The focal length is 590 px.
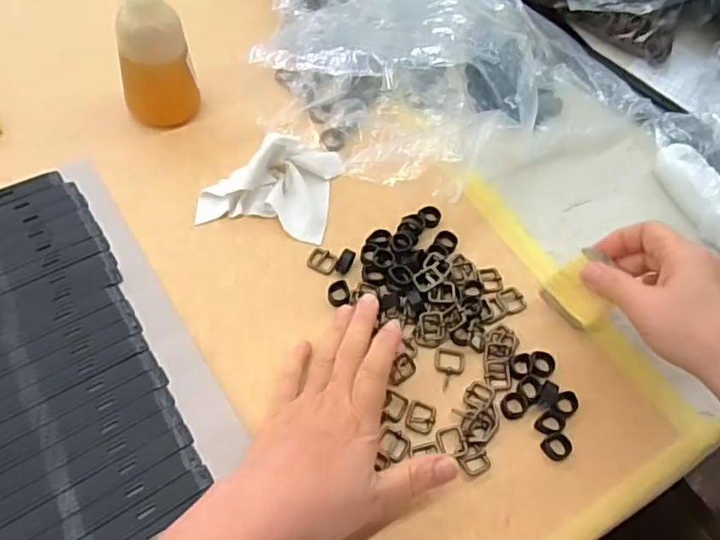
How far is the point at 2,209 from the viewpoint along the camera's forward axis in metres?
0.47

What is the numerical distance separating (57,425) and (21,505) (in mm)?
51

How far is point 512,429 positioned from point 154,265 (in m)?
0.30

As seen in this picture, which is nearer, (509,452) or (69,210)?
(509,452)

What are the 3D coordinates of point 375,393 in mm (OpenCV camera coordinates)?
(10, 80, 385)

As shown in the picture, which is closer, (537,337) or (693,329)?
(693,329)

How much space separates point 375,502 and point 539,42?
43.0 centimetres

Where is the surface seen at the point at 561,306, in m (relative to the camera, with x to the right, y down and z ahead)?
(0.160, 0.029, 0.472)

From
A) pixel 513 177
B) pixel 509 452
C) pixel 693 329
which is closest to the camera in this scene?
pixel 693 329

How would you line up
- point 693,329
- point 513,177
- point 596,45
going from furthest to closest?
1. point 596,45
2. point 513,177
3. point 693,329

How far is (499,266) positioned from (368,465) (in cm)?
22.1

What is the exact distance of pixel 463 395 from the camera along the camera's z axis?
1.431 ft

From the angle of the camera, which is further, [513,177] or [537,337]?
[513,177]

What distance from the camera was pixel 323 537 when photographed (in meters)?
0.34

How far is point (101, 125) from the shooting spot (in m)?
0.55

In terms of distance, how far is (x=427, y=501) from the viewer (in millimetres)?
388

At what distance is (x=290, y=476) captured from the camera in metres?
0.33

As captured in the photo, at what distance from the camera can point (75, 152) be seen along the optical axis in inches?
20.65

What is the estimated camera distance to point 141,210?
0.49 metres

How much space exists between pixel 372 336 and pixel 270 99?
0.955 ft

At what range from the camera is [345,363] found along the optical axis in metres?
0.40

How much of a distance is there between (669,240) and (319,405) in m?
0.26

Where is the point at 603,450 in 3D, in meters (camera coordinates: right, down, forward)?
(0.176, 0.131, 0.430)
